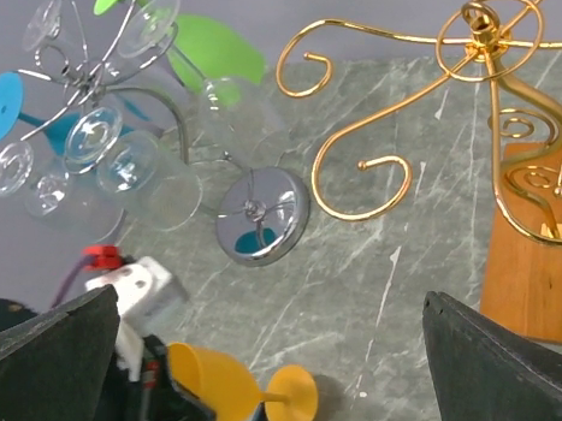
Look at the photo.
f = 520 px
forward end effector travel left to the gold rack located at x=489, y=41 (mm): 180
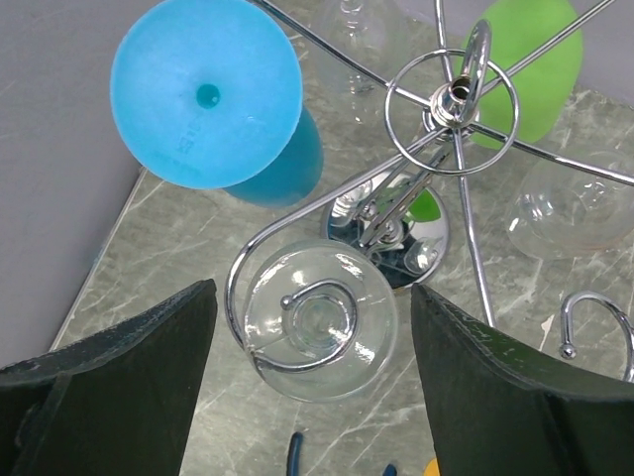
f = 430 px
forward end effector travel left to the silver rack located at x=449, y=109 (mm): 68
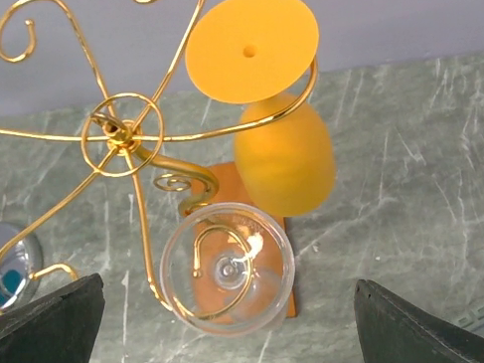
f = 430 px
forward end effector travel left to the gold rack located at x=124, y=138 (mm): 135
